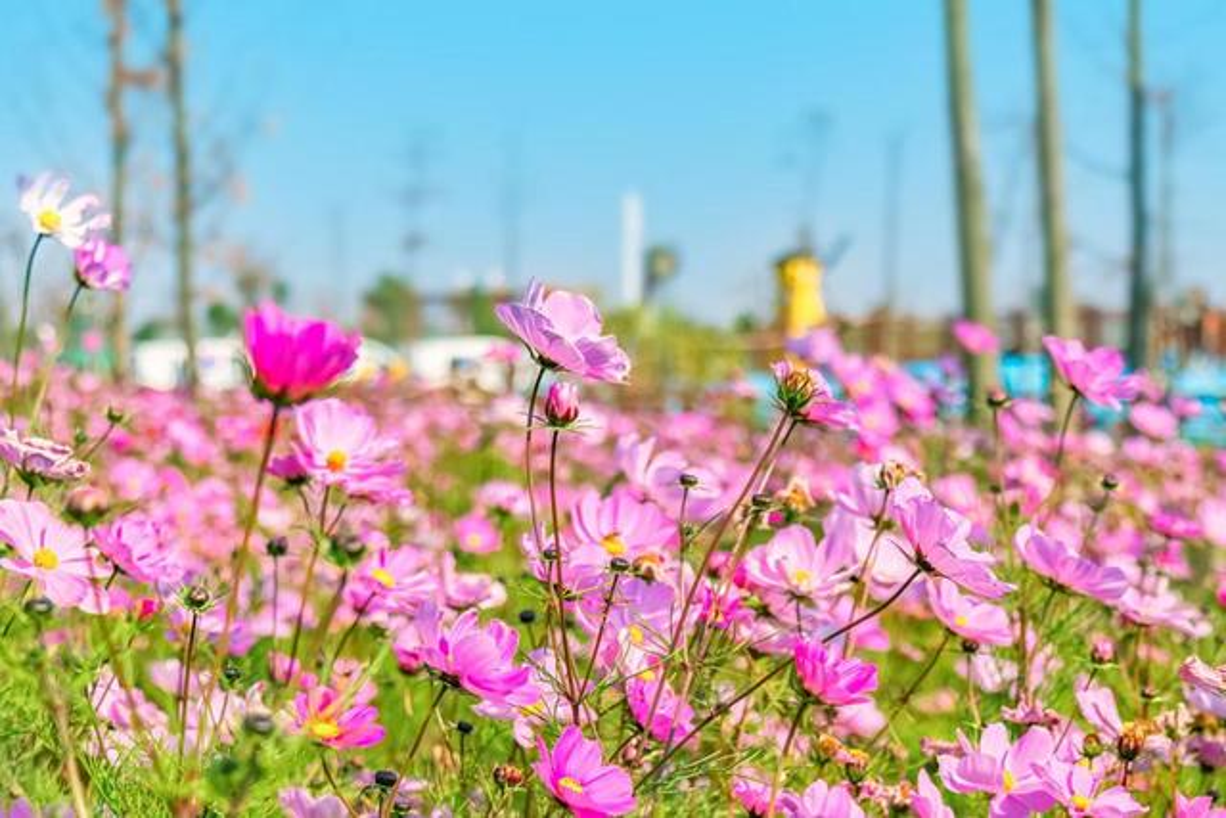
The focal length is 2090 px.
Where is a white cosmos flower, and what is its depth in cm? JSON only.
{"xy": [62, 211], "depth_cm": 138.6}
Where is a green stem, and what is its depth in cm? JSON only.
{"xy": [22, 326], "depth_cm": 132.4}
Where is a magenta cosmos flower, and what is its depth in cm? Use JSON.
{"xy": [566, 334], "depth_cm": 110.3}
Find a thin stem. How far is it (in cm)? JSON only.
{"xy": [562, 587], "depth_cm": 110.7}
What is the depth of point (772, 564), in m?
1.245
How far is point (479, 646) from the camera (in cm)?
107.5
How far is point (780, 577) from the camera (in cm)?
124.2
